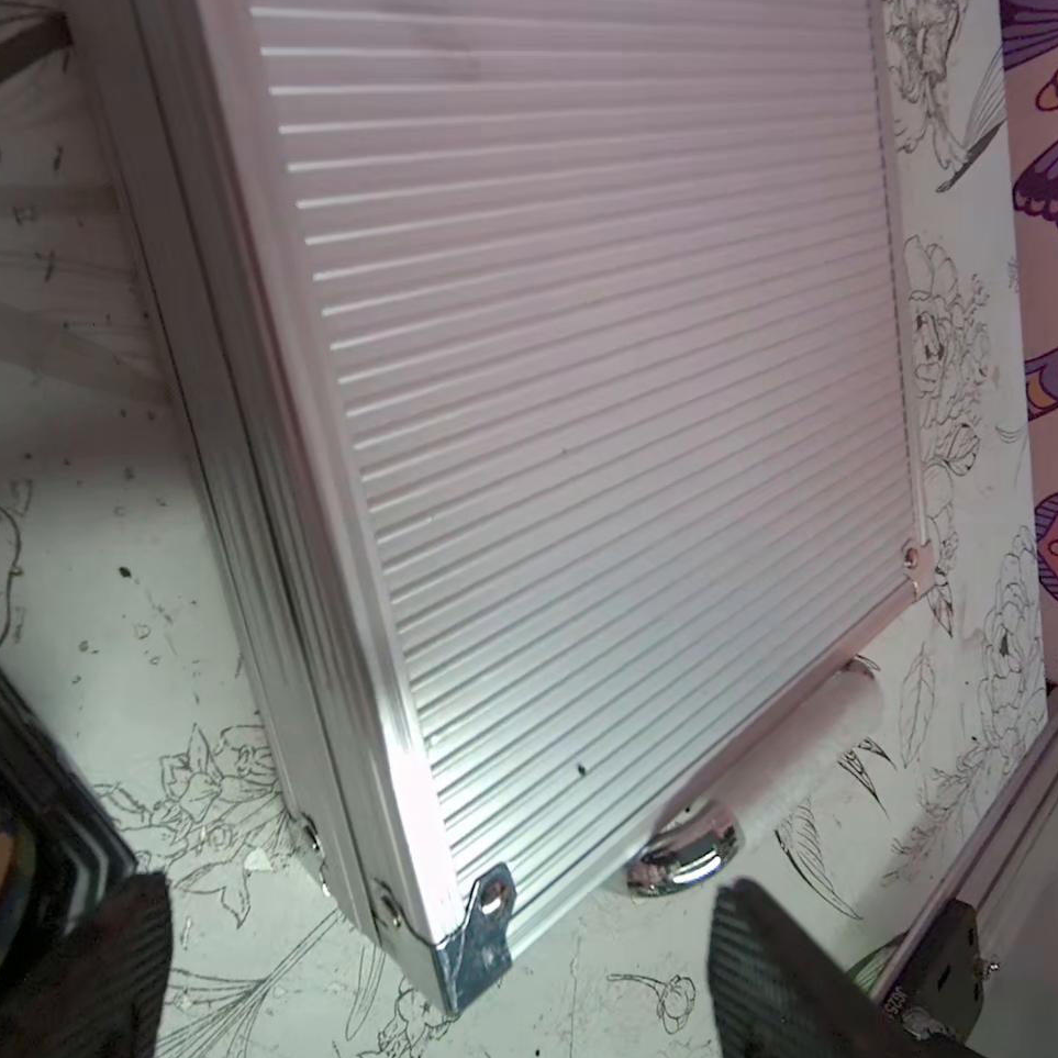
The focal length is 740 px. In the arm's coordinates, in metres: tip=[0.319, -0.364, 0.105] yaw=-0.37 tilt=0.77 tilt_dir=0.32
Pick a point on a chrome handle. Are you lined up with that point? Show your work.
Chrome handle: at (690, 850)
Spot straight below the gripper: (208, 737)
Gap right in the image ≈ 0.085 m
Gap up in the image ≈ -0.024 m
Image right, in the arm's axes = (cos(yaw), sin(yaw)) = (cos(-0.37), sin(-0.37)) = (0.932, -0.362)
Image up, in the arm's axes = (-sin(yaw), cos(yaw)) = (0.362, 0.932)
Move = gap right × image right + gap up × image up = 0.085 × (0.932, -0.362) + (-0.024) × (0.362, 0.932) = (0.071, -0.053) m
Goal = tip + move = (0.319, -0.364) + (0.071, -0.053) = (0.390, -0.417) m
Distance to move = √(0.071² + (-0.053)²) = 0.089 m
Lined up (within 0.02 m)? 0.089 ≥ 0.02, so no
